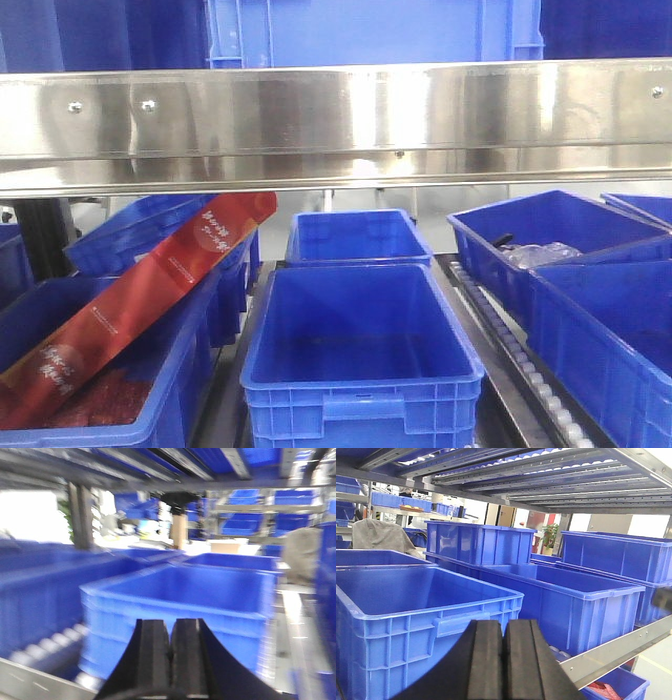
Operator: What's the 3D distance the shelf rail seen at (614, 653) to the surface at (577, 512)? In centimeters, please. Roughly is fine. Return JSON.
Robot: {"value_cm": 94}
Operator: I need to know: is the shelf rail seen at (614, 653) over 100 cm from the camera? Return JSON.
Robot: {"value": false}
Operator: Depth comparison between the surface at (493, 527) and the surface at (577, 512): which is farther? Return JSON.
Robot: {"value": "surface at (577, 512)"}
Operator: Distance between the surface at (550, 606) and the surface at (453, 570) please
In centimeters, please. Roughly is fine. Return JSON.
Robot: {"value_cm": 47}
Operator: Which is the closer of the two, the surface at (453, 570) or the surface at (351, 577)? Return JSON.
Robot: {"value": "surface at (351, 577)"}
